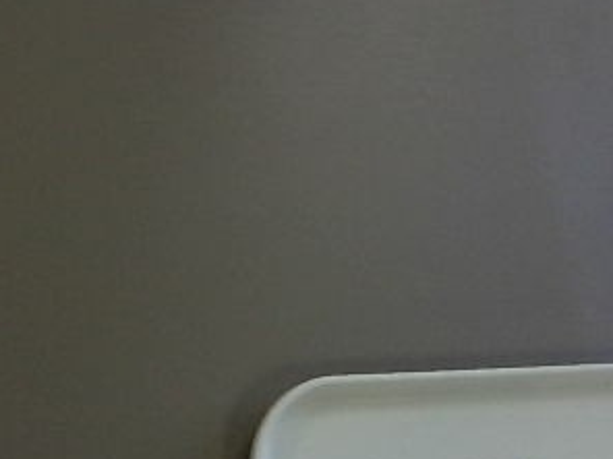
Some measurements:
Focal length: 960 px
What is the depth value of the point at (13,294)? 34.7 cm
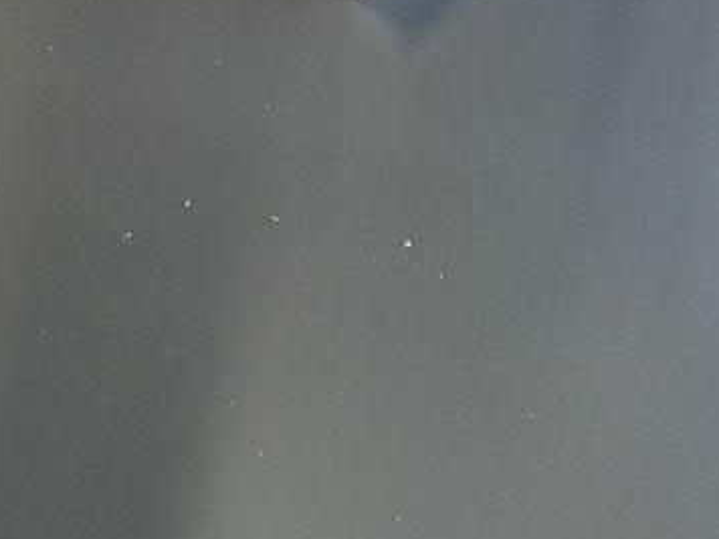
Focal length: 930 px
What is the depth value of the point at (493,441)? 36.1 cm
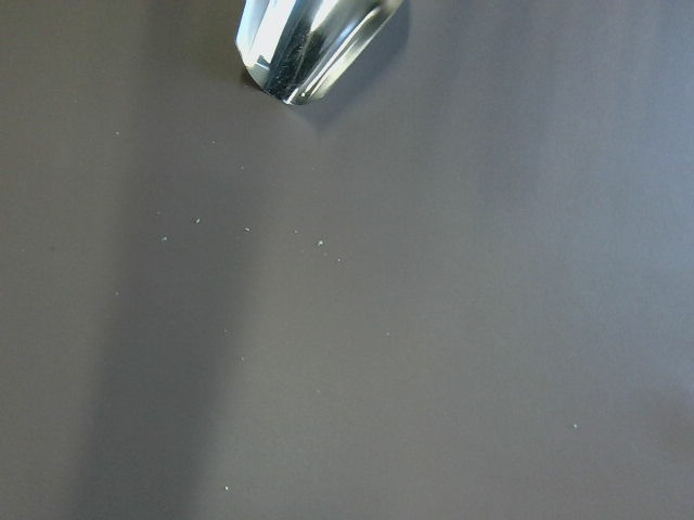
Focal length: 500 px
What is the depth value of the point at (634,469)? 36.4 cm
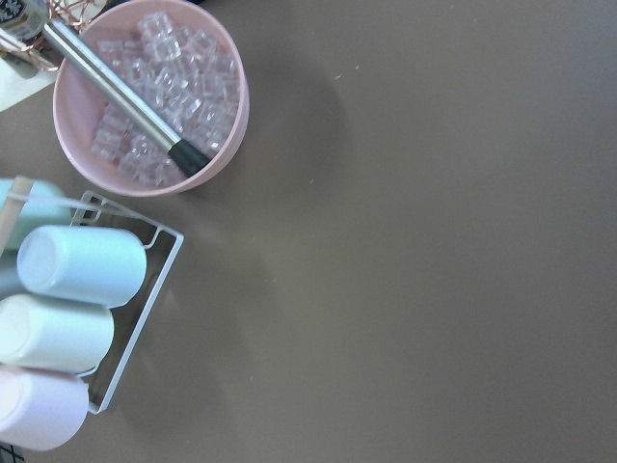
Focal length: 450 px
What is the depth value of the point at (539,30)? 45.4 cm
